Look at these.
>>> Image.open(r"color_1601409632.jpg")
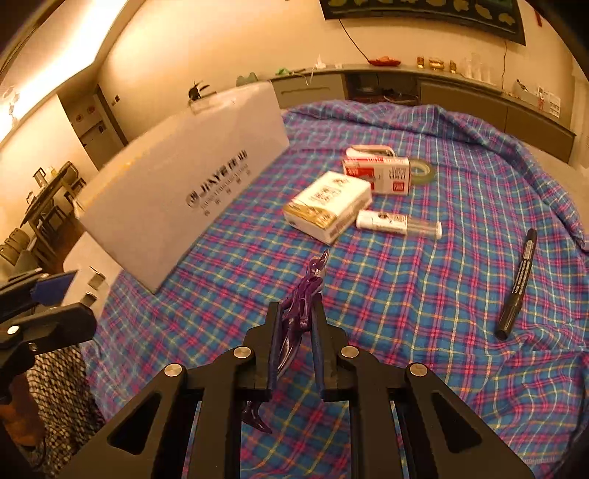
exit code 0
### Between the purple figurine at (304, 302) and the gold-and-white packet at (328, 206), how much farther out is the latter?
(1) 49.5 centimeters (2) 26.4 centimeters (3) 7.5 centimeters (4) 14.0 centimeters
(3)

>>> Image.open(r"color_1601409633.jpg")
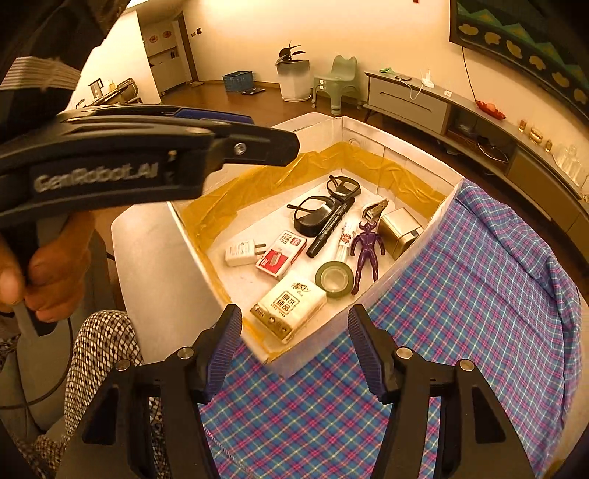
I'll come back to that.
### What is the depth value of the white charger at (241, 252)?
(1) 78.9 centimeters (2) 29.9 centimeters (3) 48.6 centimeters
(2)

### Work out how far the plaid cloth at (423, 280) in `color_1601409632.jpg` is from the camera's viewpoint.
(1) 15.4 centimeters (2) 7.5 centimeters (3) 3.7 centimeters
(1)

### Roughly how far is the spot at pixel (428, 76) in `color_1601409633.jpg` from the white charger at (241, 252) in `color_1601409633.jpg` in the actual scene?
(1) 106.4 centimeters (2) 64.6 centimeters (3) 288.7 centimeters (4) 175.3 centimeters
(4)

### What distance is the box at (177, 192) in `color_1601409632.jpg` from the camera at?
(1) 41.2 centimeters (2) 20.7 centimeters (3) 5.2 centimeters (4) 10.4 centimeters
(2)

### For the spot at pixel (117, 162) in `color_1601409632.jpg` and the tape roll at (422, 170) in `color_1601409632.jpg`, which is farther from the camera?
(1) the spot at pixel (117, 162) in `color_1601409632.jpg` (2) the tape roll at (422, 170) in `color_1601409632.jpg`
(1)

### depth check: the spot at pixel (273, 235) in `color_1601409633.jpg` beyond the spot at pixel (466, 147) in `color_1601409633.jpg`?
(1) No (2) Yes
(1)

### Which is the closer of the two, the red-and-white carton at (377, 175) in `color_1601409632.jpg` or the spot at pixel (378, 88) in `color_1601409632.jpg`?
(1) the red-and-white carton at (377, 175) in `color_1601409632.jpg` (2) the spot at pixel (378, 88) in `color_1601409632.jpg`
(1)

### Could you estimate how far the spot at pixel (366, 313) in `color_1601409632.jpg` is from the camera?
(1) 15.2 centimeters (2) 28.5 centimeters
(1)

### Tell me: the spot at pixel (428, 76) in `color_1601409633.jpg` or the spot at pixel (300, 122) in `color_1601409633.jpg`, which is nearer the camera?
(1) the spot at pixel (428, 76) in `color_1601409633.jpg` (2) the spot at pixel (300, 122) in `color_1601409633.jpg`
(2)

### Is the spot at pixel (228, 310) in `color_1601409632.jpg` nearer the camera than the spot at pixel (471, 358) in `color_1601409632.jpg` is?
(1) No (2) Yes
(1)

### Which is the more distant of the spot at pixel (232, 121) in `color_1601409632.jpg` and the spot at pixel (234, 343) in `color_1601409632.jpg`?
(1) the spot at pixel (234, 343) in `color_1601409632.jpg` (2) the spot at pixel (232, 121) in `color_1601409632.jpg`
(2)

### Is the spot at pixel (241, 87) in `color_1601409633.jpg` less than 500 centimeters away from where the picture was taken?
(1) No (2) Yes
(2)

